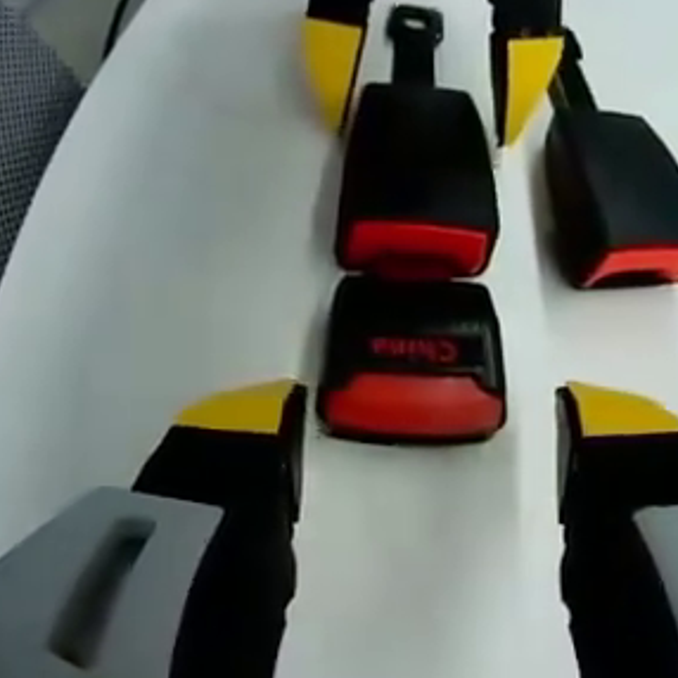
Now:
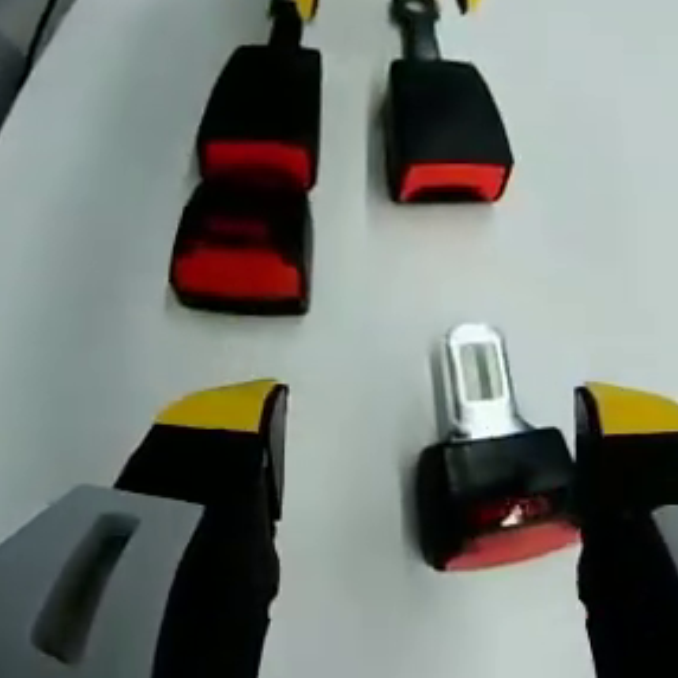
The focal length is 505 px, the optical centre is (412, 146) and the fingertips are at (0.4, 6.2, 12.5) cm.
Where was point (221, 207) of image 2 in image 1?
[384, 323]
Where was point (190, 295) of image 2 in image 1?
[350, 431]
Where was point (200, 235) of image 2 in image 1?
[360, 359]
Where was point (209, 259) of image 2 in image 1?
[374, 388]
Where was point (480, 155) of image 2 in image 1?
out of view
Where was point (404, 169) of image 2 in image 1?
[597, 255]
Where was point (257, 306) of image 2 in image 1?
[435, 439]
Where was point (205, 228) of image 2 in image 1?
[366, 350]
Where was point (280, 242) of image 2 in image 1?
[468, 363]
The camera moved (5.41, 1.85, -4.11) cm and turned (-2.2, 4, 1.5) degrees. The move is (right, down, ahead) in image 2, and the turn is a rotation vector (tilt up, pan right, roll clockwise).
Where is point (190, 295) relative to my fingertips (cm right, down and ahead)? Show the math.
Same point in image 1: (350, 431)
Lens distortion: too large to triangulate
Depth by eye ~ 15.9 cm
Right of the camera ~ -7.7 cm
Down from the camera ~ 5.2 cm
Offset = (right, down, depth) - fingertips = (-7.7, 5.2, 15.9) - (0.4, 6.2, 12.5) = (-8.1, -1.0, 3.4) cm
Between the fingers? no
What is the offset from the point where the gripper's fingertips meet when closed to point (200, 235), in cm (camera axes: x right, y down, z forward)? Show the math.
Same point in image 1: (360, 359)
Lens distortion: too large to triangulate
Depth by eye ~ 16.1 cm
Right of the camera ~ -7.3 cm
Down from the camera ~ 3.1 cm
Offset = (right, down, depth) - fingertips = (-7.3, 3.1, 16.1) - (0.4, 6.2, 12.5) = (-7.7, -3.1, 3.6) cm
Between the fingers? no
